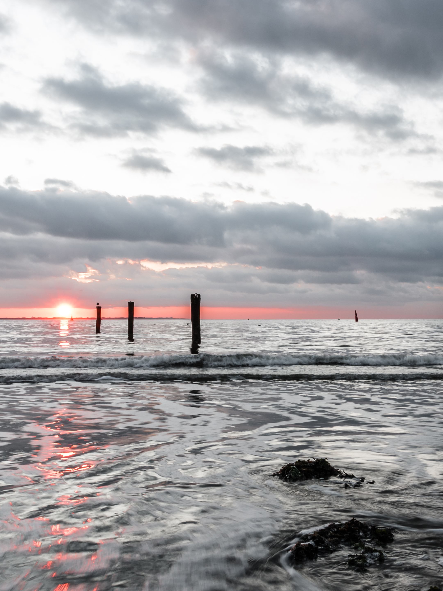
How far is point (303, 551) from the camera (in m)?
3.43
